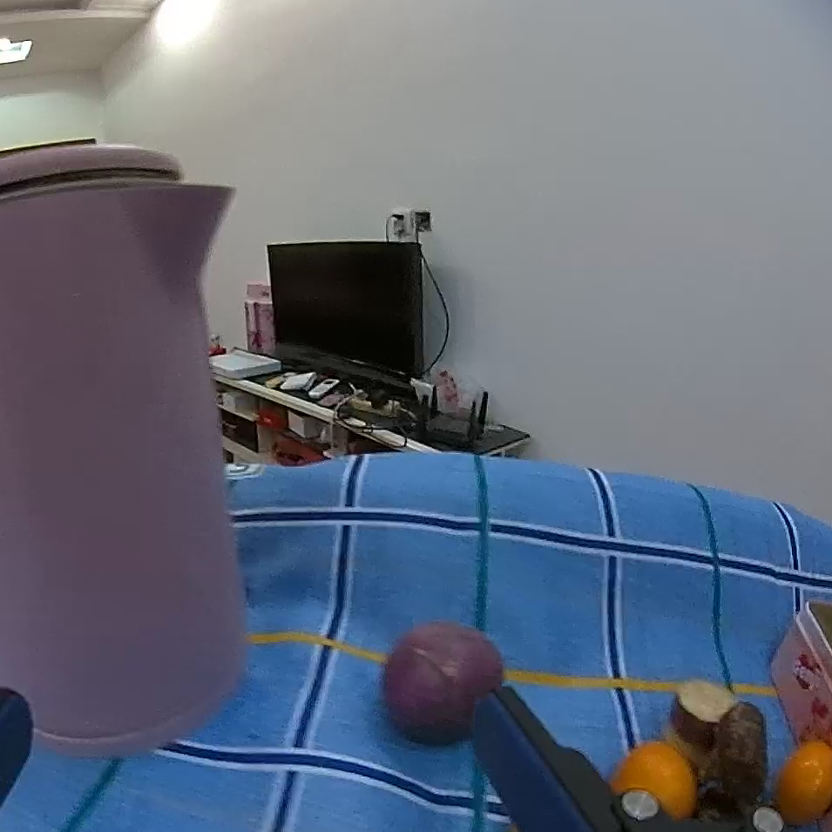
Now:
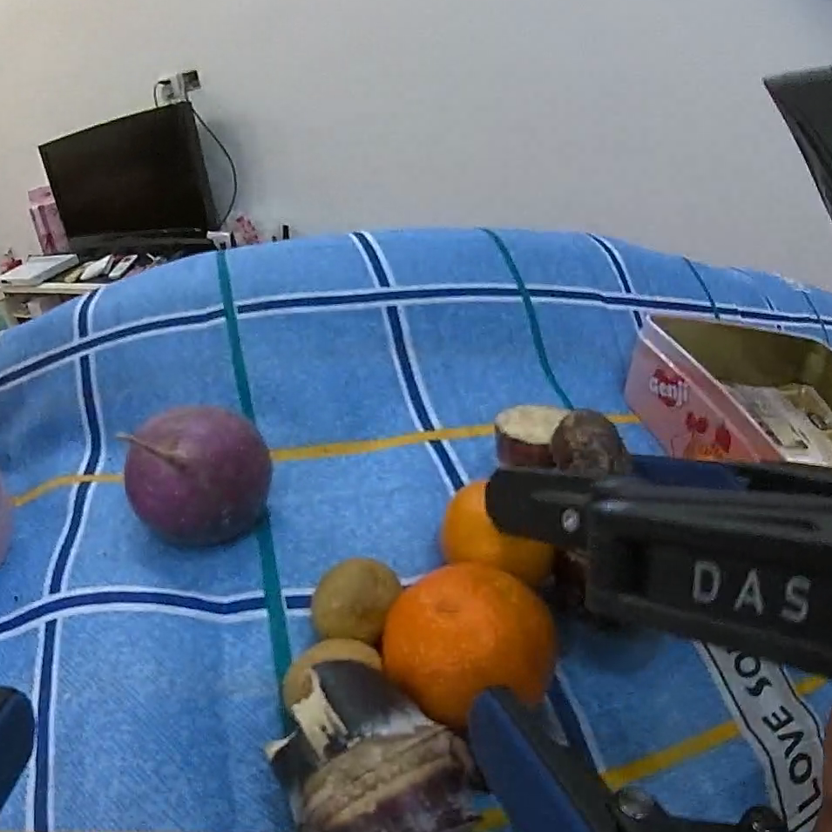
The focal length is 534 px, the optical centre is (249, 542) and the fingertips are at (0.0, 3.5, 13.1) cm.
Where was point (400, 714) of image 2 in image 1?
out of view
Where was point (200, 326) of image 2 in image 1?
[455, 532]
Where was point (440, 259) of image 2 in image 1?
[656, 515]
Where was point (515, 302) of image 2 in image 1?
[707, 570]
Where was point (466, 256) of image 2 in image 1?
[677, 516]
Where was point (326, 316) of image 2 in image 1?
[559, 553]
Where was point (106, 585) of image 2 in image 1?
[347, 755]
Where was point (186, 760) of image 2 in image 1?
out of view
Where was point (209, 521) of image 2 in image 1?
[445, 725]
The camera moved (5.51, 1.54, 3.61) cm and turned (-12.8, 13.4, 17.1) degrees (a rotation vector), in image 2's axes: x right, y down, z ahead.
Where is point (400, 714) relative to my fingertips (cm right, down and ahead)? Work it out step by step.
Match in image 1: out of view, so can't triangulate
Estimated depth ≈ 10.6 cm
Right of the camera ≈ 3.2 cm
Down from the camera ≈ 3.7 cm
Offset = (right, down, depth) - fingertips = (3.2, 3.7, 10.6) - (0.0, 3.5, 13.1) = (3.2, 0.2, -2.5) cm
Between the fingers? maybe
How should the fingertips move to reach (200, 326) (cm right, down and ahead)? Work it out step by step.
Match in image 1: (455, 532)
Lens distortion: too large to triangulate
Estimated depth ≈ 24.2 cm
Right of the camera ≈ -2.3 cm
Down from the camera ≈ -10.4 cm
Offset = (right, down, depth) - fingertips = (-2.3, -10.4, 24.2) - (0.0, 3.5, 13.1) = (-2.3, -13.9, 11.1) cm
Between the fingers? no
